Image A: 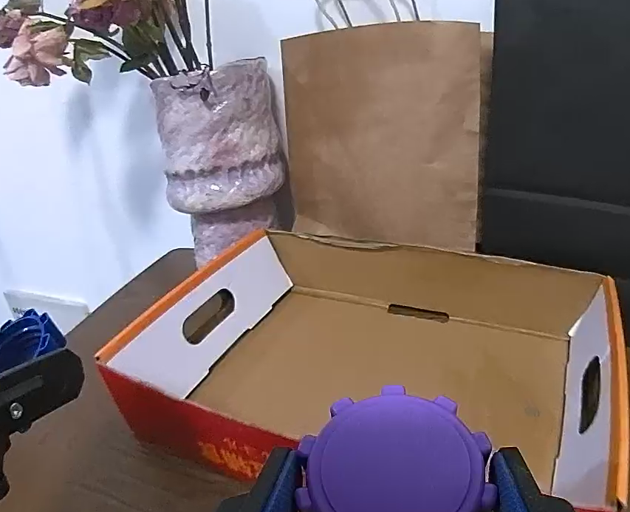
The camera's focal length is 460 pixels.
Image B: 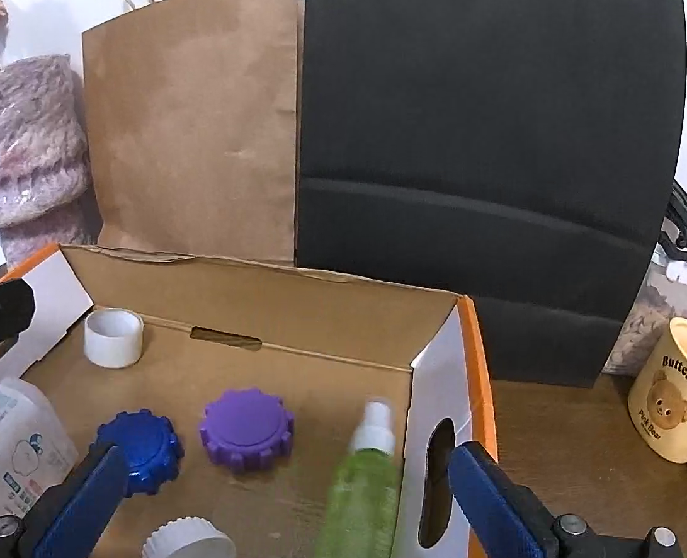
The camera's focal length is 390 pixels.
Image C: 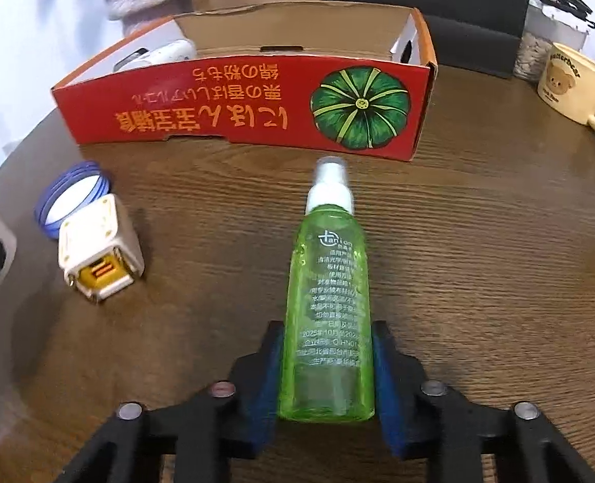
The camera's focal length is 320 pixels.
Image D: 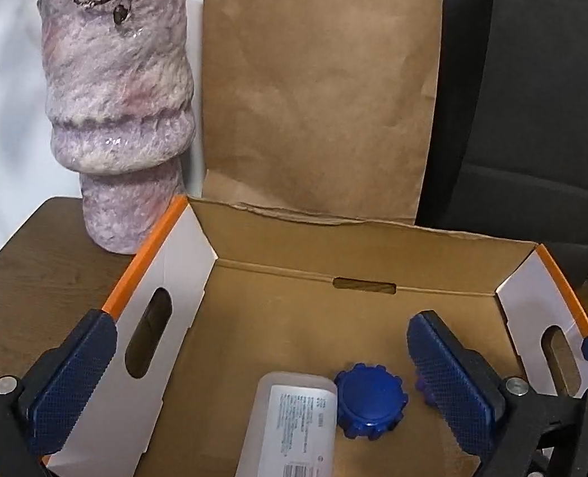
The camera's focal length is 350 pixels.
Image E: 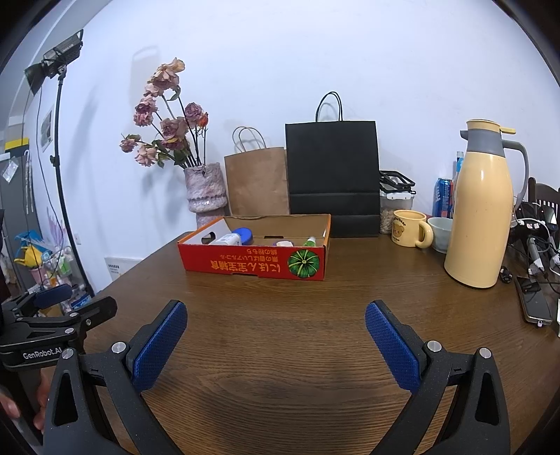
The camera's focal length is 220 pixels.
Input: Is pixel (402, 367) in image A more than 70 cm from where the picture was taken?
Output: No
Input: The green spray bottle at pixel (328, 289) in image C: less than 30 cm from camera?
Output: Yes
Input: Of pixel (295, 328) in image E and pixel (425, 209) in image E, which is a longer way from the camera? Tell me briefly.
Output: It would be pixel (425, 209) in image E.
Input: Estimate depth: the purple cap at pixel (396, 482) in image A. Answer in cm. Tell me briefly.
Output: Roughly 9.4 cm from the viewpoint.
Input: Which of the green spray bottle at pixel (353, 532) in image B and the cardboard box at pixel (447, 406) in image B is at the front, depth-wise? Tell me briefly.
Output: The closer one is the green spray bottle.
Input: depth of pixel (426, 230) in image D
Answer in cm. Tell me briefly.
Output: Roughly 26.2 cm.
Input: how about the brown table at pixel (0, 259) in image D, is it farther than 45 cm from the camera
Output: No
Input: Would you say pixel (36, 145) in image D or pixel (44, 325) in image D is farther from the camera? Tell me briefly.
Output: Pixel (36, 145) in image D is further away.
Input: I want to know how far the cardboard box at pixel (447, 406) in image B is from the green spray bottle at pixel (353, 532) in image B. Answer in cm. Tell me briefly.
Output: Close to 7.8 cm.
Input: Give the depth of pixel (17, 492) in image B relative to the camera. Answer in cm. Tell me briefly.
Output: Close to 11.1 cm.
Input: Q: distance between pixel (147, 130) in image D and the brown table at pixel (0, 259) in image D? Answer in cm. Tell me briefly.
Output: Just about 22.0 cm.
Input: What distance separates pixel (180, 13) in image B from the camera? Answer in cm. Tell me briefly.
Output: 21.8 cm from the camera.
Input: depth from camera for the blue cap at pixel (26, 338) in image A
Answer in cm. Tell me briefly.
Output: Approximately 16.0 cm.
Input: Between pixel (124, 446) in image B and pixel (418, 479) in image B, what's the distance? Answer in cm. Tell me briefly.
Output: Looks like 15.4 cm.
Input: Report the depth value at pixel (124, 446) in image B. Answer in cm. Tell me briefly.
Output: It's about 16.6 cm away.
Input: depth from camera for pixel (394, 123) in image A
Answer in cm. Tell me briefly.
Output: Pixel (394, 123) in image A sits about 39.6 cm away.
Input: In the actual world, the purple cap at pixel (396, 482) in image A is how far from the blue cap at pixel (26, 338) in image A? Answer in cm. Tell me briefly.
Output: Roughly 15.6 cm in a straight line.
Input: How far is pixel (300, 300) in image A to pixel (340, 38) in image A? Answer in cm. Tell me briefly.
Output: Roughly 25.9 cm in a straight line.
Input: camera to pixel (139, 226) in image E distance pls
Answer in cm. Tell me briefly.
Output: I'd estimate 87.0 cm.
